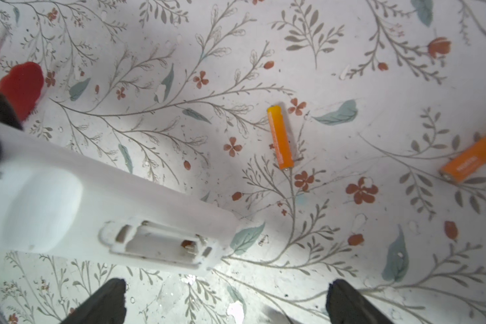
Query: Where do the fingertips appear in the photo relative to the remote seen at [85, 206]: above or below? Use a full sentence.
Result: The fingertips appear below the remote seen at [85, 206] in the photo.
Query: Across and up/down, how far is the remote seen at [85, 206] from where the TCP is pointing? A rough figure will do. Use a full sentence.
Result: In the plane at right angles to the fingers, the tool must move to align with the remote seen at [85, 206] by 6 cm left and 3 cm up.
